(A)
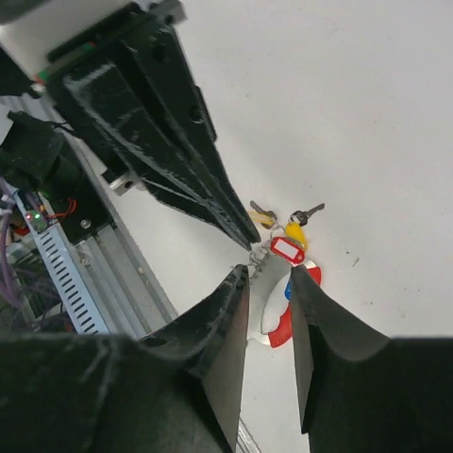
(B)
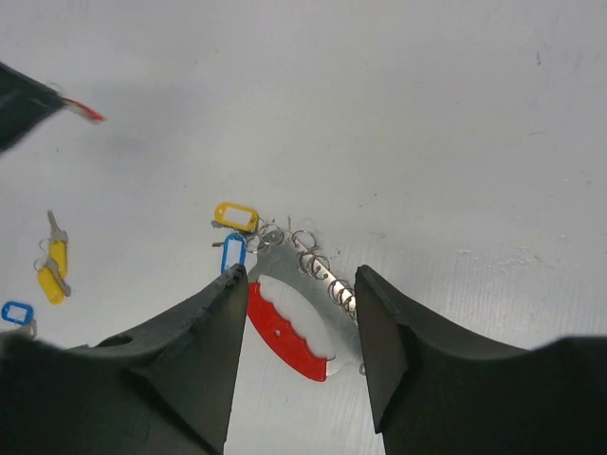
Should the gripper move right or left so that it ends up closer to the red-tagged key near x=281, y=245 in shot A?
right
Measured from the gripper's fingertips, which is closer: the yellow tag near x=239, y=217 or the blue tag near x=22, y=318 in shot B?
the yellow tag
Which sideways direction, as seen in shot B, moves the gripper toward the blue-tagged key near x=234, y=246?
left
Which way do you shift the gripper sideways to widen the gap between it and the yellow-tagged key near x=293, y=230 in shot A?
left
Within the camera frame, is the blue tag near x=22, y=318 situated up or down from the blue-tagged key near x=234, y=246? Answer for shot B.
down
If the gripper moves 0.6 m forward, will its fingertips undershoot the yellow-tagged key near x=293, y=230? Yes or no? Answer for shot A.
no
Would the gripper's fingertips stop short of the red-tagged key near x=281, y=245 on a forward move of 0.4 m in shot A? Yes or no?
no
